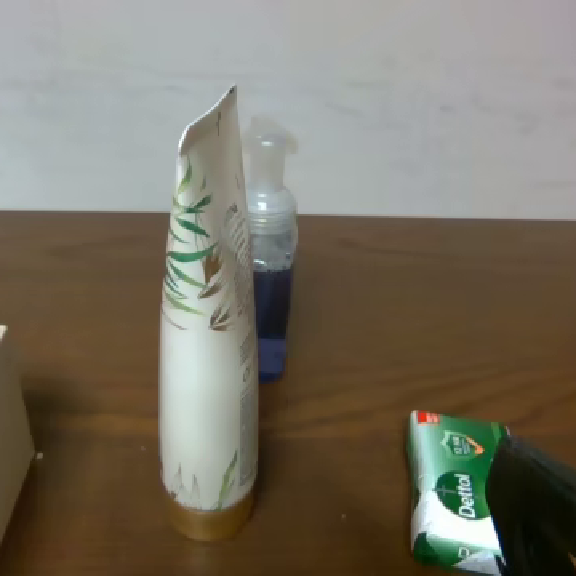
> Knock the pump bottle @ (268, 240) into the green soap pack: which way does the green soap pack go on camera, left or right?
Right.
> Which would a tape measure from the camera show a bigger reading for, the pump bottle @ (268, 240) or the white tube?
The pump bottle.
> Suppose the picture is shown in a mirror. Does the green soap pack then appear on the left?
Yes.
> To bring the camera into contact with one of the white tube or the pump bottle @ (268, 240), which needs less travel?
The white tube.
